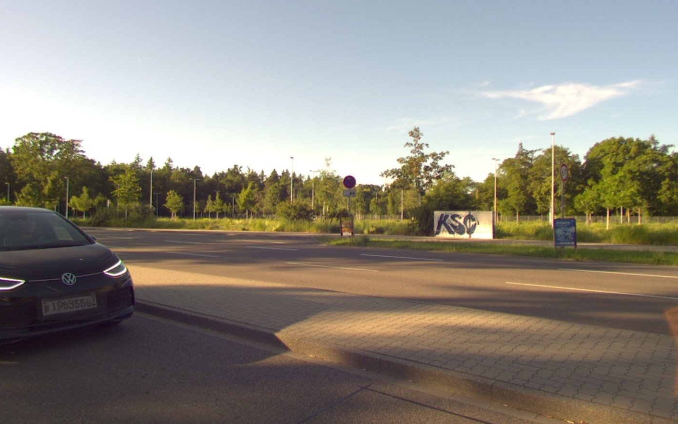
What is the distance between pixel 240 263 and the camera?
13523mm

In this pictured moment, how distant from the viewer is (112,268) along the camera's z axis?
5.84 m

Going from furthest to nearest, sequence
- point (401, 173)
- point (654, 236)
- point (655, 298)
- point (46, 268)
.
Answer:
point (401, 173), point (654, 236), point (655, 298), point (46, 268)

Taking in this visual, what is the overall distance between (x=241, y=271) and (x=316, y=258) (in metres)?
3.84

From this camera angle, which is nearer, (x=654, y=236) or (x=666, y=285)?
(x=666, y=285)

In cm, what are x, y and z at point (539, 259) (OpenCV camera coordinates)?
(630, 146, 1562)

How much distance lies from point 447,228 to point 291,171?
115 feet

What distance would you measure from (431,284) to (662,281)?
461cm

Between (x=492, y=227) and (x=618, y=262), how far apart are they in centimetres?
1033

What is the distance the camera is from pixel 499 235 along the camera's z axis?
25.2 m

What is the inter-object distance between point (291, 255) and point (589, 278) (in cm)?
874

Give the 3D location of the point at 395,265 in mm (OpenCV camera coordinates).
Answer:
(1489, 1396, 13053)

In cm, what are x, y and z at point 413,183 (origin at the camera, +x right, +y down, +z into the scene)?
(458, -169, 2993)

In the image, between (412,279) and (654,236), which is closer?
(412,279)

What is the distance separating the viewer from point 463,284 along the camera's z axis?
31.2 ft

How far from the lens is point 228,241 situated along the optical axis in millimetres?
25341

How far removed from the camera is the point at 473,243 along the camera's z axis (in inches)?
871

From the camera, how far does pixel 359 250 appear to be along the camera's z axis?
1908 centimetres

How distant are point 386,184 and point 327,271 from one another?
725 inches

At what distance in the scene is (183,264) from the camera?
518 inches

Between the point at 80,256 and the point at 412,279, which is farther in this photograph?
the point at 412,279

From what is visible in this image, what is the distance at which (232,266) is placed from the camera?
12.9 metres

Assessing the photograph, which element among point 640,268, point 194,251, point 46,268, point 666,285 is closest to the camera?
point 46,268
